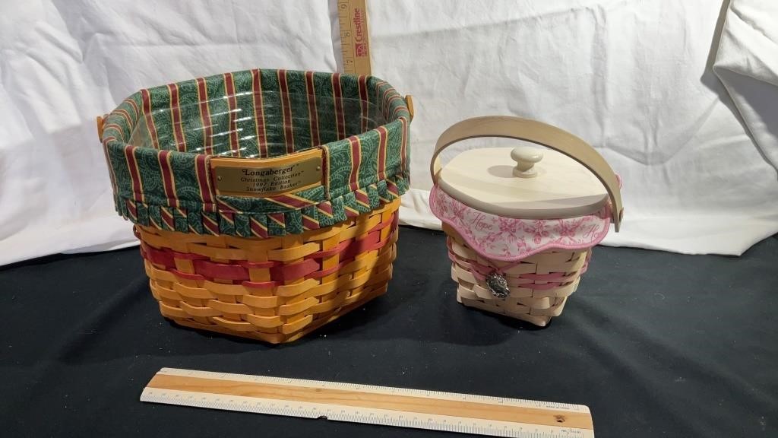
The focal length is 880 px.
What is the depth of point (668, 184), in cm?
91.0
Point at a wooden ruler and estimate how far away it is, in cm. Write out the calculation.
Position in the image: (368, 405)
Edges: (147, 386), (592, 427)
Span in the image = √((592 − 147)² + (427 − 386)²) = 447 px
Real span ≈ 33.8 cm
Distance = focal length × real span ÷ span in the image = 880 × 33.8 ÷ 447 = 66.5 cm
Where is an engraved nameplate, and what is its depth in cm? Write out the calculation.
Position in the image: (267, 175)
Edges: (214, 179), (321, 169)
Span in the image = √((321 − 214)² + (179 − 169)²) = 107 px
Real span ≈ 7.6 cm
Distance = focal length × real span ÷ span in the image = 880 × 7.6 ÷ 107 = 62.5 cm
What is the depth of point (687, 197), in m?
0.912
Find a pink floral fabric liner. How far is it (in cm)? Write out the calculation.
Position in the image: (518, 230)
Edges: (432, 212), (604, 237)
Span in the image = √((604 − 432)² + (237 − 212)²) = 174 px
Real span ≈ 13.2 cm
Distance = focal length × real span ÷ span in the image = 880 × 13.2 ÷ 174 = 66.8 cm
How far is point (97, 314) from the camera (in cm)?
76.7
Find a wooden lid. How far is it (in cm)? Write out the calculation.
Position in the image: (526, 172)
Edges: (432, 153), (618, 189)
Span in the image = √((618 − 432)² + (189 − 153)²) = 189 px
Real span ≈ 14.8 cm
Distance = focal length × real span ÷ span in the image = 880 × 14.8 ÷ 189 = 68.9 cm
